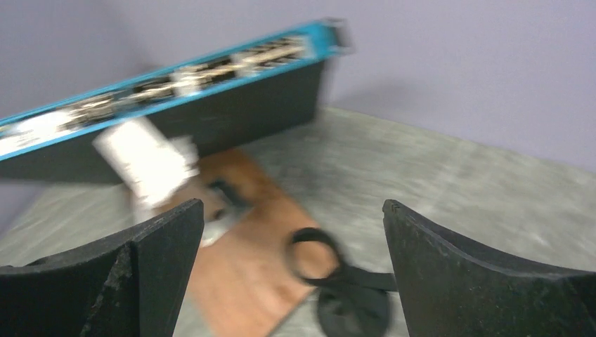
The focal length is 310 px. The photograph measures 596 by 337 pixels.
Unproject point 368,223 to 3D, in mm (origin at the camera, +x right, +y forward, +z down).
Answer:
(106, 498, 92)

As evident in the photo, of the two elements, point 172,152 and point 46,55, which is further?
point 46,55

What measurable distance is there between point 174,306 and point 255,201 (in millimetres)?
424

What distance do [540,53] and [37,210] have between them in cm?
92.3

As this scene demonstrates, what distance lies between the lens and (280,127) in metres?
0.579

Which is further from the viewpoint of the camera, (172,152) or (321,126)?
(321,126)

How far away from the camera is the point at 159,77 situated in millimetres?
329

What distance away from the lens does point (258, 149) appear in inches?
24.00

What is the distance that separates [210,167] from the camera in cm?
59.4

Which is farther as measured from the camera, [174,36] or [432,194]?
[174,36]

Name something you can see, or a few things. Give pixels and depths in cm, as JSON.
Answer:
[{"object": "empty clip", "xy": [314, 256], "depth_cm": 47.3}]

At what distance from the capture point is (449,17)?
1.271 feet

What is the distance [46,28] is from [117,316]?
0.782m

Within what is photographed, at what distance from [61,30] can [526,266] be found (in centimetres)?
86.0

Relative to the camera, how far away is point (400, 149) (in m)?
0.557

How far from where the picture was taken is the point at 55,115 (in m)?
0.328

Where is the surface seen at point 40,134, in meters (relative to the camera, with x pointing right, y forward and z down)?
(-0.284, 0.325, -0.035)

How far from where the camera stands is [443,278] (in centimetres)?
8.4
